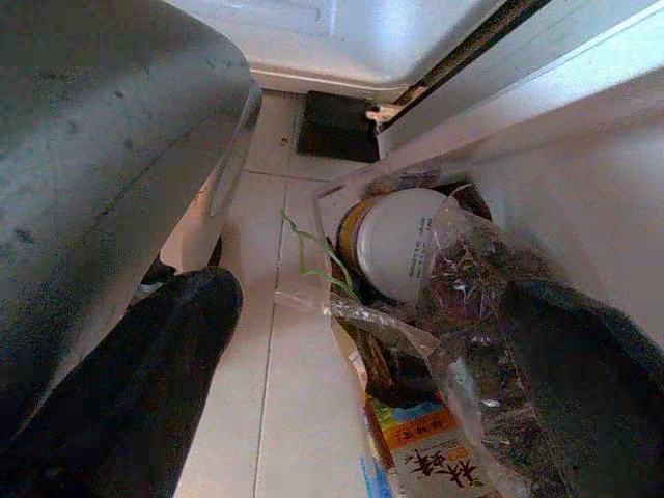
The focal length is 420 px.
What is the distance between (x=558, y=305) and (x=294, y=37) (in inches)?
15.26

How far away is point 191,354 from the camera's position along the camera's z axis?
76 mm

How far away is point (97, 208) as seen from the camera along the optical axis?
8.0 centimetres

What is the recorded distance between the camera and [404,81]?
0.390m

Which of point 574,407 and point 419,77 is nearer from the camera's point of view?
point 574,407

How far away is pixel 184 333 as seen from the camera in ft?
0.239

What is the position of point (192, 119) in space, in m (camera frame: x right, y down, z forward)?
(-0.038, -0.033, 0.112)

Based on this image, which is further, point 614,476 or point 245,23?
point 245,23

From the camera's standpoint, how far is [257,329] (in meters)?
0.557

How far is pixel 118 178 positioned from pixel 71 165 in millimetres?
11

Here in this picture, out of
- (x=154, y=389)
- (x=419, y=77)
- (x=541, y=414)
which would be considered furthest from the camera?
(x=419, y=77)

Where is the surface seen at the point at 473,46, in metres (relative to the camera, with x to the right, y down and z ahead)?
(0.088, -0.124, 0.264)

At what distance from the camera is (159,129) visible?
97mm

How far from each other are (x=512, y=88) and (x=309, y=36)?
269 millimetres

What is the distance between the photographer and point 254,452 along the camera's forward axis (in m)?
0.513

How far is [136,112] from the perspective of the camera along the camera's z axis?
3.54 inches

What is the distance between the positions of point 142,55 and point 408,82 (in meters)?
0.326
